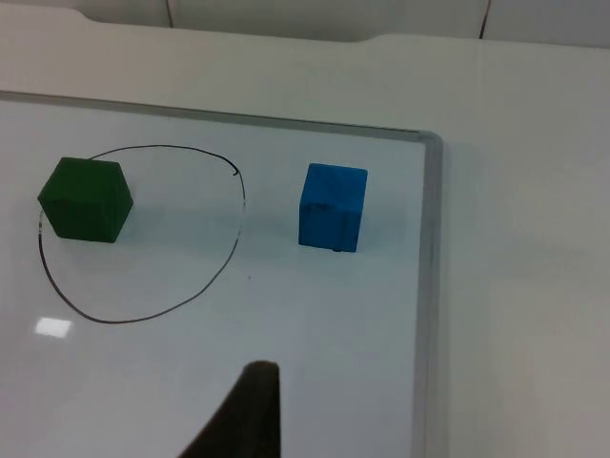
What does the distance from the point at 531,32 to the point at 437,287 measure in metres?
0.420

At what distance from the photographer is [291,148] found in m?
0.582

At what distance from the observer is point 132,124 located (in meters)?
0.608

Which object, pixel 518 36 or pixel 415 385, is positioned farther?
pixel 518 36

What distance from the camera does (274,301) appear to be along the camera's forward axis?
0.459 meters

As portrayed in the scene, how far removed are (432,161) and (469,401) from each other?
0.819 feet

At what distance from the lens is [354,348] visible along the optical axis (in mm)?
431

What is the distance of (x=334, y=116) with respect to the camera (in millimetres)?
622

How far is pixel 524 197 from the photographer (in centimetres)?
54.0

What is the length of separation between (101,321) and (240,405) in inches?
15.01

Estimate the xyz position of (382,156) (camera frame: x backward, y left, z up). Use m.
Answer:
(-0.574, -0.078, 0.088)

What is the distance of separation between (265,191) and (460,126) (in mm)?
224

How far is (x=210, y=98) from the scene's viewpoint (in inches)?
25.39

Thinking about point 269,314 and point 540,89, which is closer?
point 269,314

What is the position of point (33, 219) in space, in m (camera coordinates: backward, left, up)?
(-0.518, 0.239, 0.022)

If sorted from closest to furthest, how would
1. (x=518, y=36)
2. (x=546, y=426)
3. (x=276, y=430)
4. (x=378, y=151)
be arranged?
(x=276, y=430), (x=546, y=426), (x=378, y=151), (x=518, y=36)

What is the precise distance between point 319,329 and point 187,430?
4.70 inches

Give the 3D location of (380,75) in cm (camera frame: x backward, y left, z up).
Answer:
(-67.3, -8.9, 19.6)

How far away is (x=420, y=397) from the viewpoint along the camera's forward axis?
405mm

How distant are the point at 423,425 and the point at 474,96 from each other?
0.395 m

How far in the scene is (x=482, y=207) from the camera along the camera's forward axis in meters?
0.532

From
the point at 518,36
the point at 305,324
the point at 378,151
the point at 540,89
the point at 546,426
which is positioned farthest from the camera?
the point at 518,36

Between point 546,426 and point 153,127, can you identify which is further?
point 153,127
